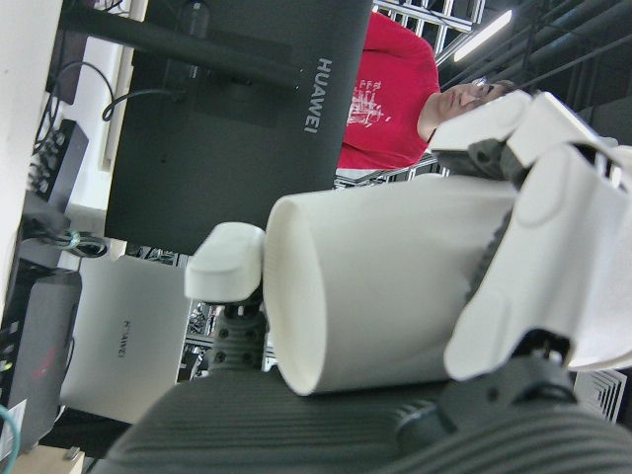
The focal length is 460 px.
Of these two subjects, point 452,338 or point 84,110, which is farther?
point 84,110

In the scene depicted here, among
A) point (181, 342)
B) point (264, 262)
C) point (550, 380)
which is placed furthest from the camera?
point (181, 342)

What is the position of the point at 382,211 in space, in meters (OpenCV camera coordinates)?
(0.017, -0.007, 0.117)

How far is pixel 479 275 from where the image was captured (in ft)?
0.37

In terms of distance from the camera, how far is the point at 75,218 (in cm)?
77.1

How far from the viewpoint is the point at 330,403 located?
104mm

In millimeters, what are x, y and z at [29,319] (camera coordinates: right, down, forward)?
(-387, 106, 613)

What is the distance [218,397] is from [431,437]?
0.05 m

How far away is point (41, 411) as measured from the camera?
724 millimetres

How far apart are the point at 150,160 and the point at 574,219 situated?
0.67 m

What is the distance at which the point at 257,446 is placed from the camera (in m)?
0.09

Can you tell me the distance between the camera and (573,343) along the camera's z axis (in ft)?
0.30

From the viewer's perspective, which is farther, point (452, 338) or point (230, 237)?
point (230, 237)

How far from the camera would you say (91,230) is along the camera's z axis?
0.78m

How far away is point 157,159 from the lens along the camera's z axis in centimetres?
68.0

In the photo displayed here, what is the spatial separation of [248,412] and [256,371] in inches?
1.24

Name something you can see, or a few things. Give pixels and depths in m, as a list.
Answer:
- white cup (385,286): 0.110 m

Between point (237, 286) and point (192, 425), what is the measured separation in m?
0.05
